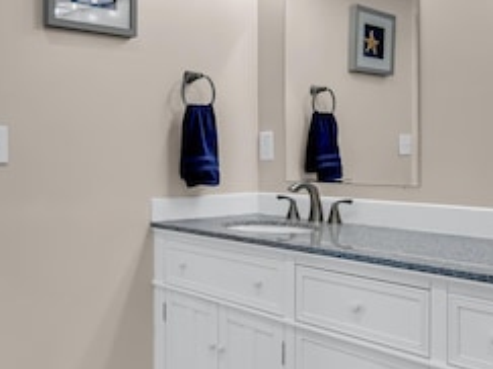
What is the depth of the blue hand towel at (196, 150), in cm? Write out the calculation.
Opposite edges: (197, 103), (200, 186)
Real size ≈ 32.5 cm
Size in the image = √((200 − 197)² + (186 − 103)²) = 83 px
Focal length ≈ 600 px
Depth = focal length × real size ÷ size in the image = 600 × 32.5 ÷ 83 = 234.9 cm
